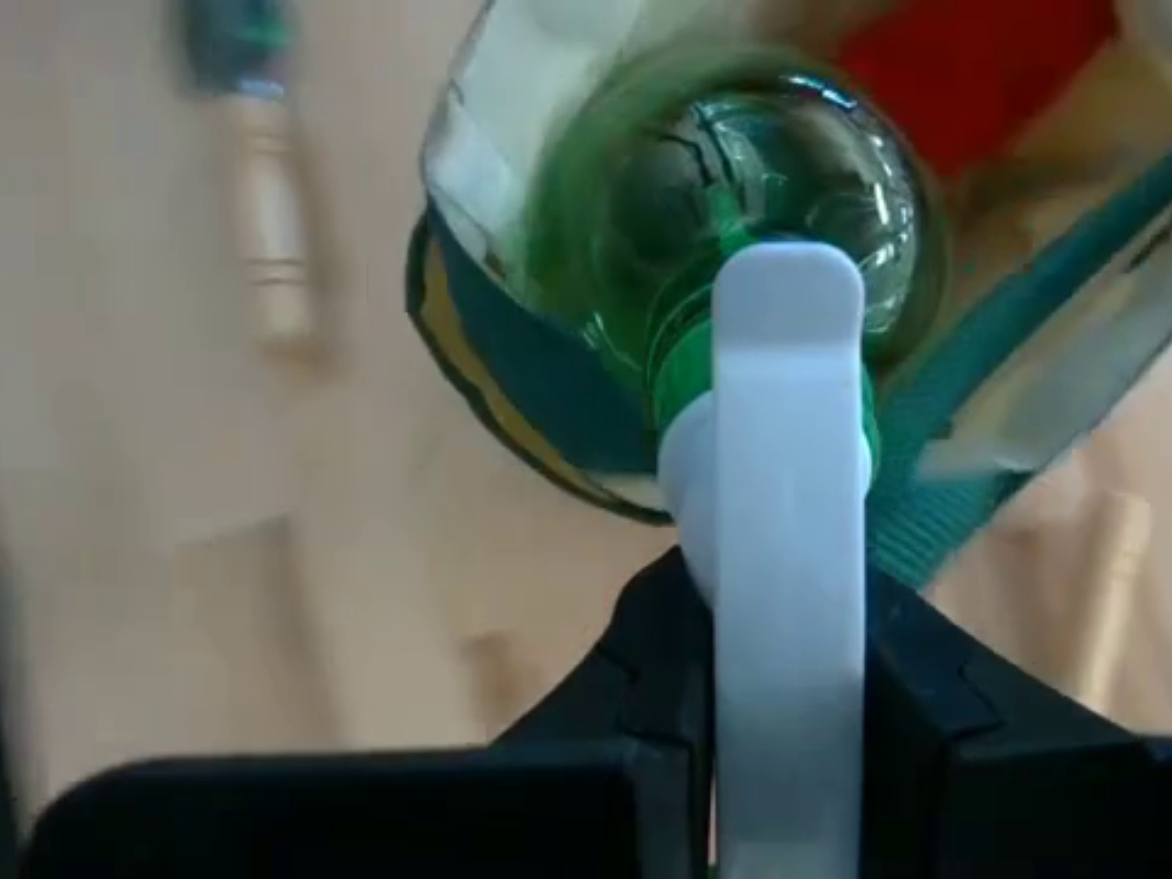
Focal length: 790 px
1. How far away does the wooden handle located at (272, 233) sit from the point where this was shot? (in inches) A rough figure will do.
11 inches
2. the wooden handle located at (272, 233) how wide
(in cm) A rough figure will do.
2 centimetres
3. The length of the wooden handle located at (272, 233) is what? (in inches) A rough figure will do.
4 inches
